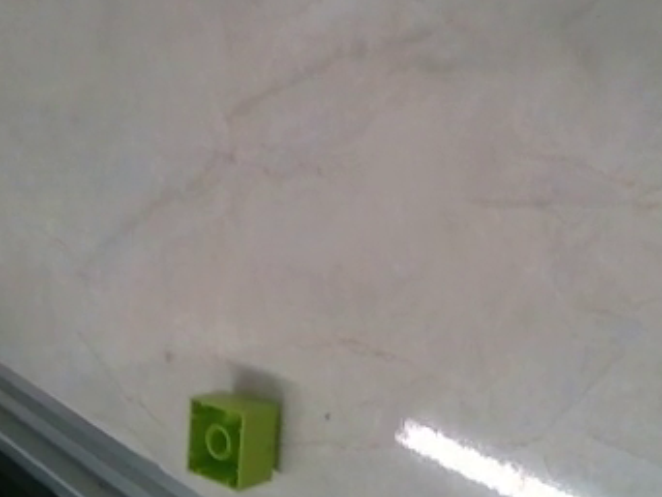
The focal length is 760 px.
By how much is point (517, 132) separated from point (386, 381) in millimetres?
102

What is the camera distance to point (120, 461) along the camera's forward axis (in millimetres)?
383

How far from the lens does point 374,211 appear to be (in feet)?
0.931

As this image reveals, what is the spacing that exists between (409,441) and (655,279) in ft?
0.344

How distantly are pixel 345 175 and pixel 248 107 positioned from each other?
60mm

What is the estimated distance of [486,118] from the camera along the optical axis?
0.837 feet

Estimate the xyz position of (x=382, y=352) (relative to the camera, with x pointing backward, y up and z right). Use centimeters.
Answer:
(-28.2, -3.9, 1.9)

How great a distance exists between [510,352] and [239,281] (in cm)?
12.7

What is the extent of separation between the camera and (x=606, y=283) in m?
0.231

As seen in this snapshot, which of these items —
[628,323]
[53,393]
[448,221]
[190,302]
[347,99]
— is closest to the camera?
[628,323]

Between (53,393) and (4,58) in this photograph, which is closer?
(53,393)

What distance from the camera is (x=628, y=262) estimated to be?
0.745ft

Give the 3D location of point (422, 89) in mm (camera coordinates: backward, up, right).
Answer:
(-271, 57, 33)

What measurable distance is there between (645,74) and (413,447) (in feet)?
0.485

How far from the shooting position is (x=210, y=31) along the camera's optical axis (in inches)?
13.35

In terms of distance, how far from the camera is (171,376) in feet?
1.166

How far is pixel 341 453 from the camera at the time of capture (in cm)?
29.4

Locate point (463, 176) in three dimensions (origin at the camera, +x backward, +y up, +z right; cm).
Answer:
(-26.1, 2.5, 4.6)

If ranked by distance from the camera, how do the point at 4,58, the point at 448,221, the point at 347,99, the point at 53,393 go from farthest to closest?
the point at 4,58
the point at 53,393
the point at 347,99
the point at 448,221

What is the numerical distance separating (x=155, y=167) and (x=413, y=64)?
0.478ft

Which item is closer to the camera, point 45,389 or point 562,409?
point 562,409

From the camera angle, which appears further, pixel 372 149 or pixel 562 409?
pixel 372 149

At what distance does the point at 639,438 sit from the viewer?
0.738 ft
